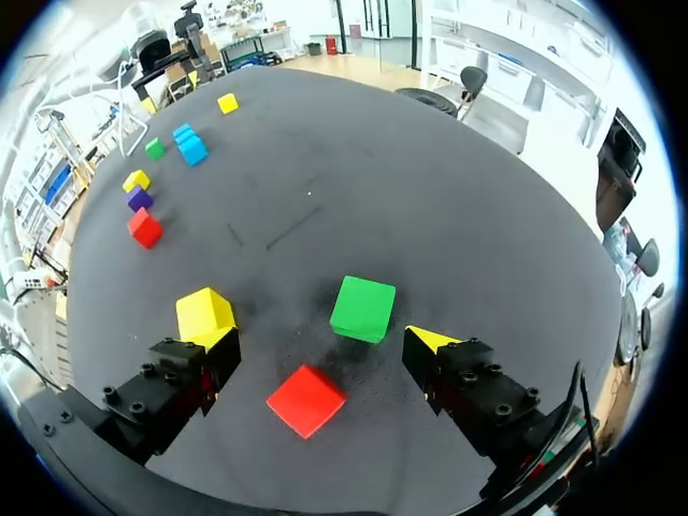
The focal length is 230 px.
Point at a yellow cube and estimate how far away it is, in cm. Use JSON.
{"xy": [205, 312], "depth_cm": 12.2}
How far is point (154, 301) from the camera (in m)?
0.16
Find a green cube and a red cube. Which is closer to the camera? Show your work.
Green cube: pixel (364, 307), depth ≈ 11.5 cm
Red cube: pixel (306, 401), depth ≈ 9.3 cm
Depths: 9.3 < 11.5
Closer: red cube
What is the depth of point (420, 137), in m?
0.24
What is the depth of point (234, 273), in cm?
16.7
